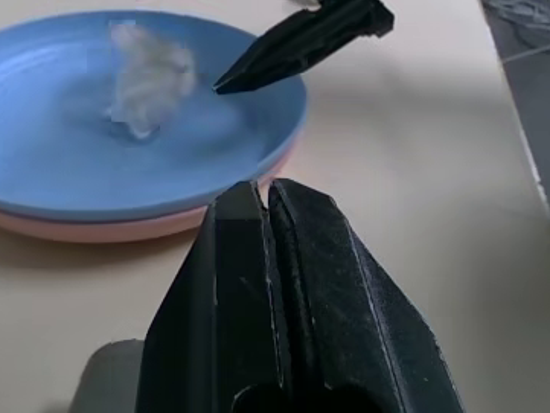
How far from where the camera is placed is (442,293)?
25.1 centimetres

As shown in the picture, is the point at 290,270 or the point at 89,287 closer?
the point at 290,270

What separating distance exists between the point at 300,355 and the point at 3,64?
30.7cm

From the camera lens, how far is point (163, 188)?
0.860 ft

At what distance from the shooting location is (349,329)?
6.5cm

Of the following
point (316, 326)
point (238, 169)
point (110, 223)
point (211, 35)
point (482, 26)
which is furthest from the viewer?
point (482, 26)

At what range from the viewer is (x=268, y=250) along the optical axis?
75 mm

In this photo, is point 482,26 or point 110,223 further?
point 482,26

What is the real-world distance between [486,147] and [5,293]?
25.3cm

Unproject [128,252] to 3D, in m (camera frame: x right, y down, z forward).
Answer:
(-0.060, 0.019, 0.244)

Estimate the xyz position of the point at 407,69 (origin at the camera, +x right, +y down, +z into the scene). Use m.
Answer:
(0.086, -0.091, 0.402)

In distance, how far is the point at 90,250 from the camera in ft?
0.792

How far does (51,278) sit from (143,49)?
11.7 cm

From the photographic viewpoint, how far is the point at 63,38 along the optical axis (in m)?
0.336

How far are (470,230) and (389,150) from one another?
61 mm

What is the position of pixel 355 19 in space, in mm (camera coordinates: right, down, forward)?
(36, -85, 273)

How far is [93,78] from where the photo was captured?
12.81 inches

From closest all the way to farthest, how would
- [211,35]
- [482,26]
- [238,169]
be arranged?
[238,169] → [211,35] → [482,26]

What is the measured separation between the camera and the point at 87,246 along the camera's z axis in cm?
24.3

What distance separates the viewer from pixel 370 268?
75mm

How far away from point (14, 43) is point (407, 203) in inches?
8.96

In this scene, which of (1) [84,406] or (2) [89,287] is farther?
(2) [89,287]
